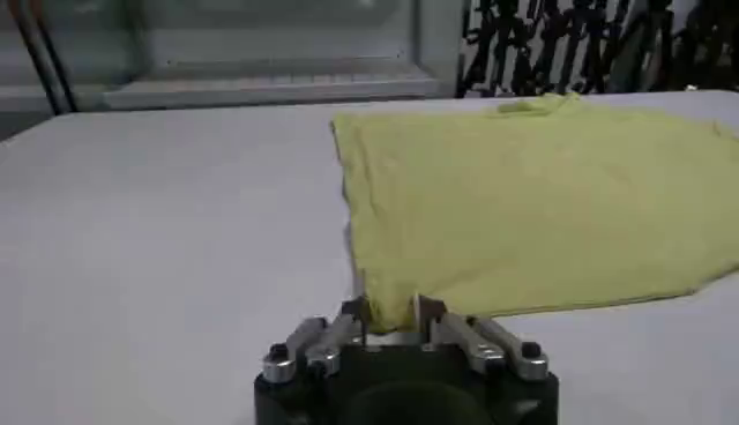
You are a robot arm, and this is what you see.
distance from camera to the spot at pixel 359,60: 1.350m
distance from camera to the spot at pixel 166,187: 0.376m
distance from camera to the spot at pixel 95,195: 0.362m
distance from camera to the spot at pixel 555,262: 0.270m
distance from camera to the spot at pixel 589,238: 0.295m
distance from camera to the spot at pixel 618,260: 0.272m
